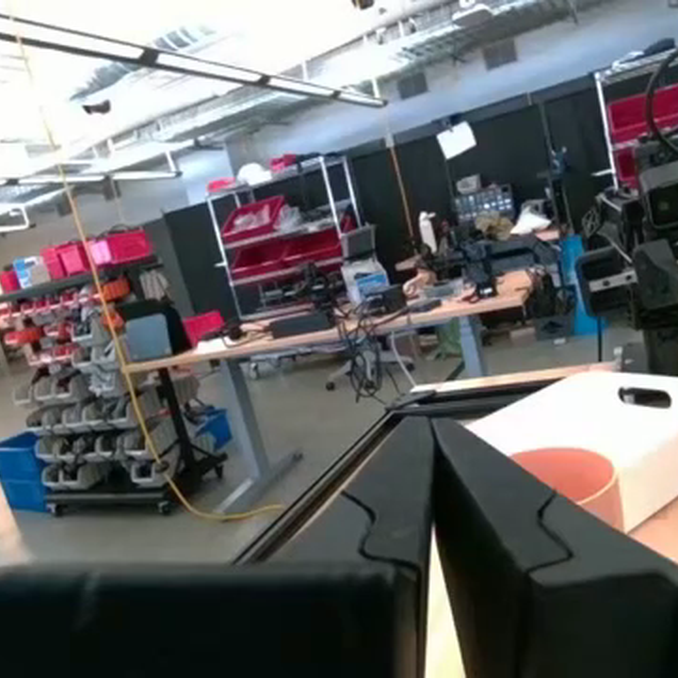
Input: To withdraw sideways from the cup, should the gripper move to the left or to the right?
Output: left
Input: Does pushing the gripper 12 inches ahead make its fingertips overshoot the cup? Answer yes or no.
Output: Yes
